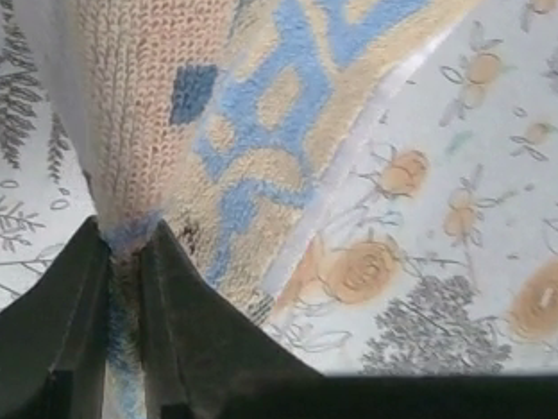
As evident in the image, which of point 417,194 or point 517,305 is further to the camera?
point 517,305

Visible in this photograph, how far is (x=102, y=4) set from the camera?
0.383 ft

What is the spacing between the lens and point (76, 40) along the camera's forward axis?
12.1cm

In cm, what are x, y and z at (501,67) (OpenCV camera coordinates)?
(7.4, -4.9, 27.5)

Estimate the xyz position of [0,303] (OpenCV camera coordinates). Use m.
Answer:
(-0.083, 0.028, 0.224)

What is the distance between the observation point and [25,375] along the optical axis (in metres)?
0.074

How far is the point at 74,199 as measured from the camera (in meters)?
0.218

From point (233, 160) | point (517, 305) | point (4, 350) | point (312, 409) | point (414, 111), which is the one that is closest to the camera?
point (312, 409)

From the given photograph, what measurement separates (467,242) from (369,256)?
0.147 feet

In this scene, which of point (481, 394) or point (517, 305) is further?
point (517, 305)

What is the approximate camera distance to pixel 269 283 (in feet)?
0.864

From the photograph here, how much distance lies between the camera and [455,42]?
259 mm

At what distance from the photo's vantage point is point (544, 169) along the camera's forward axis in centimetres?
31.3

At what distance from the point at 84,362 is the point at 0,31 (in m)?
0.125

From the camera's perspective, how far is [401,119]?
0.264m

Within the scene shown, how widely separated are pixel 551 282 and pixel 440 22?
0.548 ft

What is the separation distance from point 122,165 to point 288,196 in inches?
4.29

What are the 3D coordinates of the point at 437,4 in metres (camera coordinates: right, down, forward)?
(0.042, -0.057, 0.217)

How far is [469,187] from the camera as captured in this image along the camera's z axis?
29.7 cm

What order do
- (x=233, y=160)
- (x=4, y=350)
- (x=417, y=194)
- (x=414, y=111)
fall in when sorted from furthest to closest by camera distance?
(x=417, y=194)
(x=414, y=111)
(x=233, y=160)
(x=4, y=350)

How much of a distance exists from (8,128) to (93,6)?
91 millimetres

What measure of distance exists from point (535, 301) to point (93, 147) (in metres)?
0.269

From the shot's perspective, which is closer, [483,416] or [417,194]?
[483,416]
